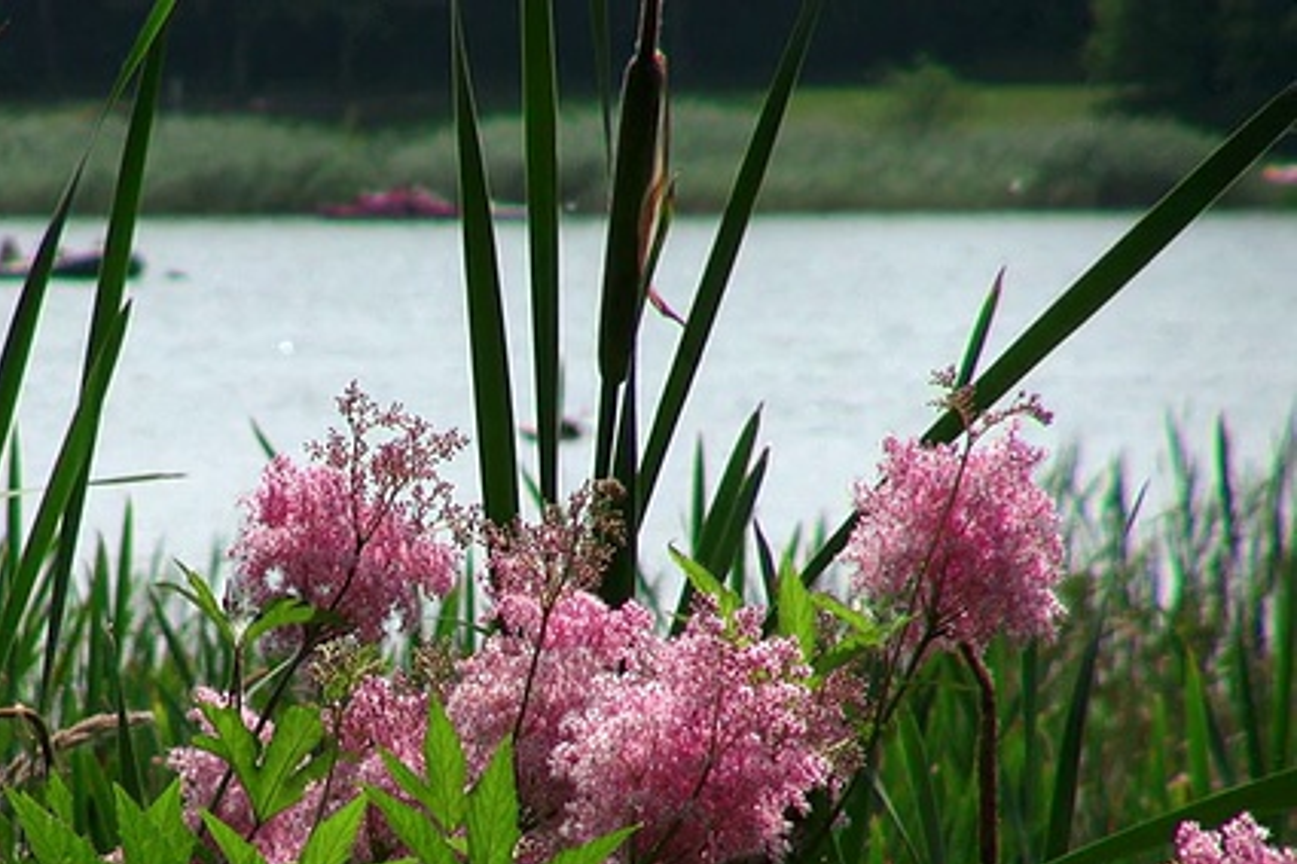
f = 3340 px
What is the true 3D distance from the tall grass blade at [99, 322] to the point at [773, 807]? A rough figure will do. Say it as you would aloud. seventy-five centimetres
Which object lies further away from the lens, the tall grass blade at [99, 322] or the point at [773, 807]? the tall grass blade at [99, 322]
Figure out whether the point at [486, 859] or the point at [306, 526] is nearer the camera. the point at [486, 859]
